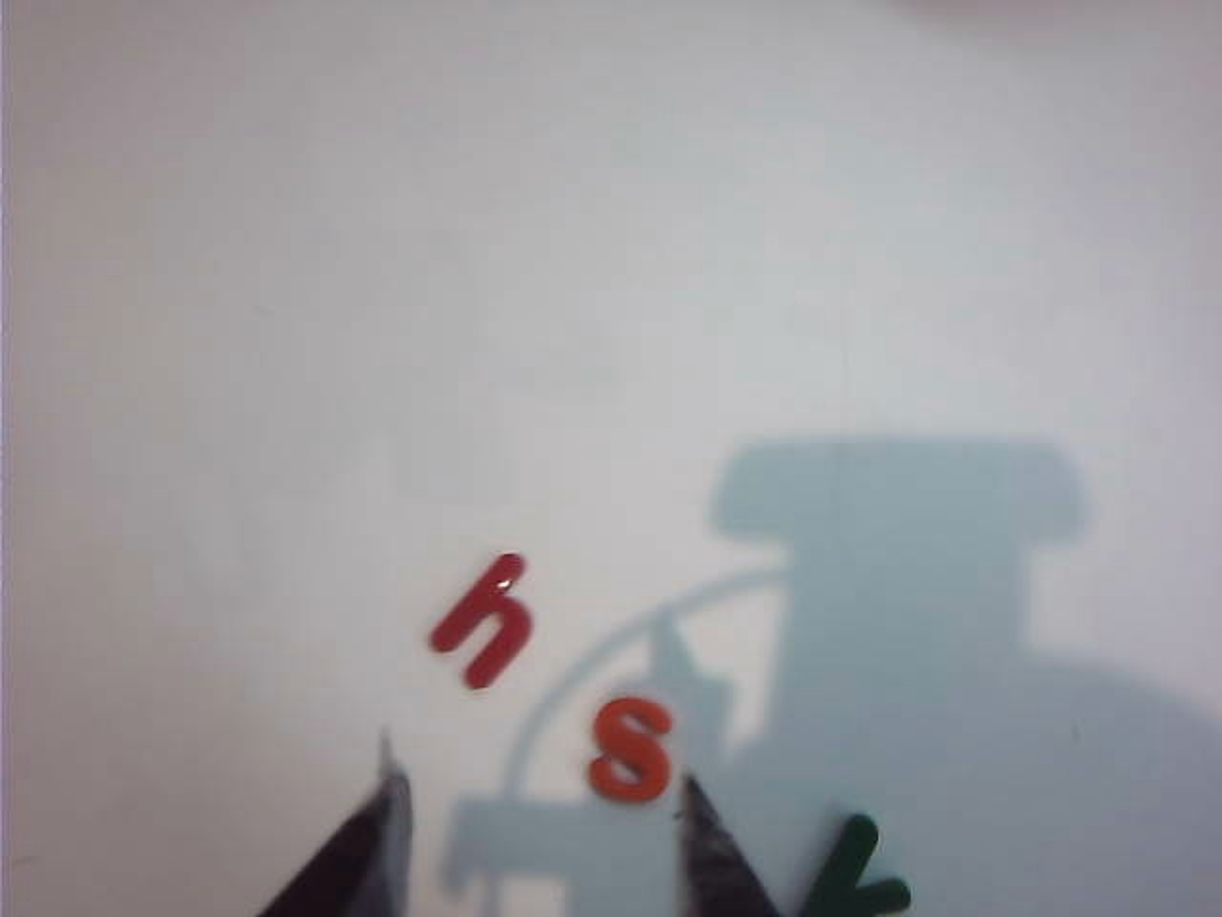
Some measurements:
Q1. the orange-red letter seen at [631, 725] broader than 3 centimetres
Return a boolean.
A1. false

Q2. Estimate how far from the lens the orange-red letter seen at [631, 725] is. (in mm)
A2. 218 millimetres

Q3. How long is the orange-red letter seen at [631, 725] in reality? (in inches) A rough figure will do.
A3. 1 inch

